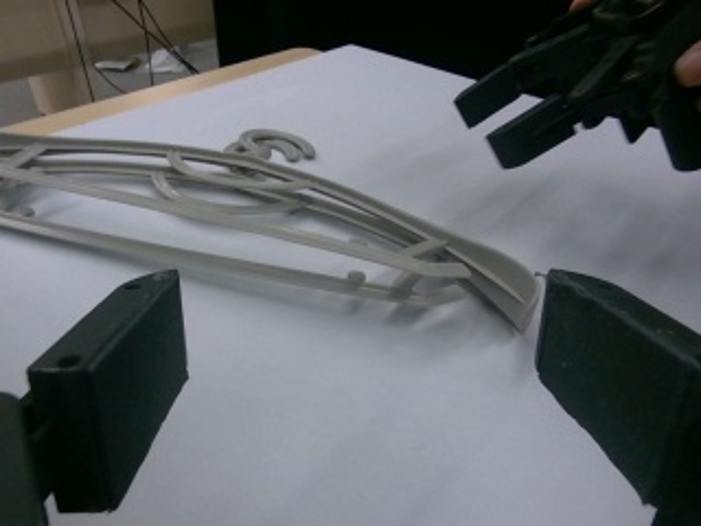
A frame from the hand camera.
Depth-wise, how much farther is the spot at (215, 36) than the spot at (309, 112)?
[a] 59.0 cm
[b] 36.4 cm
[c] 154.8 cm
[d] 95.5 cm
d
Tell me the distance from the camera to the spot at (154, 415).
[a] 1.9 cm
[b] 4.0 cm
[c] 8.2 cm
c
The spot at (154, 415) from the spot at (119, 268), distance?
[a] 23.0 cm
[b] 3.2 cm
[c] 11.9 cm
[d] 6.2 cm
a
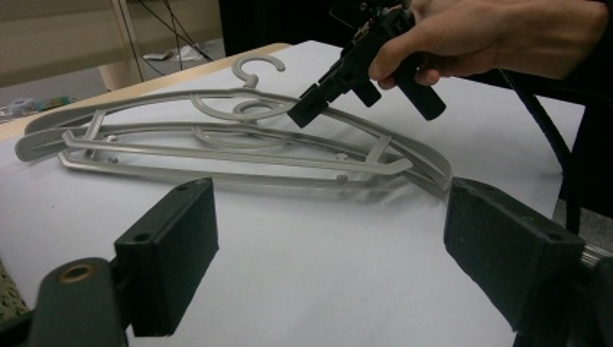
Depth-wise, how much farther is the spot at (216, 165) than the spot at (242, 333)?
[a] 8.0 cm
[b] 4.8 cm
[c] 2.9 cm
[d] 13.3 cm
d
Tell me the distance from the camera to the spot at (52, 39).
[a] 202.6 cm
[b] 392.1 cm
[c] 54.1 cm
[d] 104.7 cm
d
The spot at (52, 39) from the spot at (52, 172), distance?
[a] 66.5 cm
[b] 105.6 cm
b
